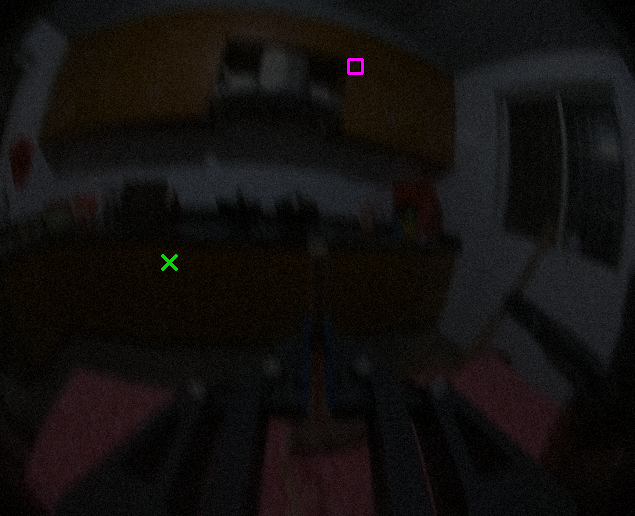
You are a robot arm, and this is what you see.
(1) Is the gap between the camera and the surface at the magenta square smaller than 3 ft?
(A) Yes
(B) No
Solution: B
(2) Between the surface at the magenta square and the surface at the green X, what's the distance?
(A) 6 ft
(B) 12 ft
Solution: A
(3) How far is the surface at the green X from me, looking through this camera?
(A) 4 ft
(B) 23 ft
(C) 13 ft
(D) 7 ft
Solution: A
